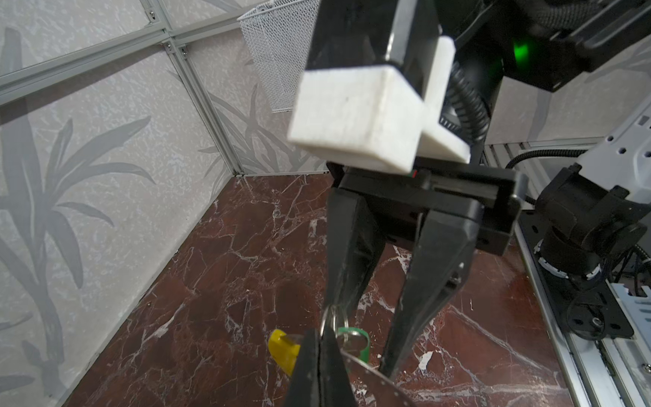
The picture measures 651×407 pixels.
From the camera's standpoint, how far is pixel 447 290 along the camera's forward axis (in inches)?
5.23

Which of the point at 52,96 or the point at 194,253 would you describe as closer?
the point at 52,96

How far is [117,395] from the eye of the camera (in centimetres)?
40.1

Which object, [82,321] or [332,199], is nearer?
[332,199]

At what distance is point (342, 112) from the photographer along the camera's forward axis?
65 millimetres

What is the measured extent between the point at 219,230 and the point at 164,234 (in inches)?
5.39

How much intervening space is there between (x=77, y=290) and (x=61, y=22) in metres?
0.449

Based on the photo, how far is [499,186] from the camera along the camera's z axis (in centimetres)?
11.7

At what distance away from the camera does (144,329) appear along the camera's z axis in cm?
47.5

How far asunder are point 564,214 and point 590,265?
99mm

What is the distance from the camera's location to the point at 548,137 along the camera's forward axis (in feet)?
1.925

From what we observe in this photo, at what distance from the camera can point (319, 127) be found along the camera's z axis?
0.068 m

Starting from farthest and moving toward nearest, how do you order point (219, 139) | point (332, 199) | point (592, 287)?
point (219, 139), point (592, 287), point (332, 199)

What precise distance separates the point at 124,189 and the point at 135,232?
9.2 centimetres

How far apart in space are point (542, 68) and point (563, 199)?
252mm

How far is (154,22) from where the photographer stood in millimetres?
573

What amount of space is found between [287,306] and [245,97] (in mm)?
528

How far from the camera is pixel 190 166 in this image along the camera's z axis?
2.294ft

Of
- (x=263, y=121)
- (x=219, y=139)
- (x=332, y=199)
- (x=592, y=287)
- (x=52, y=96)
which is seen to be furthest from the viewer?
(x=219, y=139)

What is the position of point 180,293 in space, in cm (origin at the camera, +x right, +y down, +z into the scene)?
(-29.8, 17.2, 51.7)

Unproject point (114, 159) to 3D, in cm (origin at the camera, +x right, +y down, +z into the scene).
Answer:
(-44.3, -8.7, 51.8)

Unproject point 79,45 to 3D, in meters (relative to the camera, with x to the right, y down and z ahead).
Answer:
(-0.458, -0.274, 0.454)
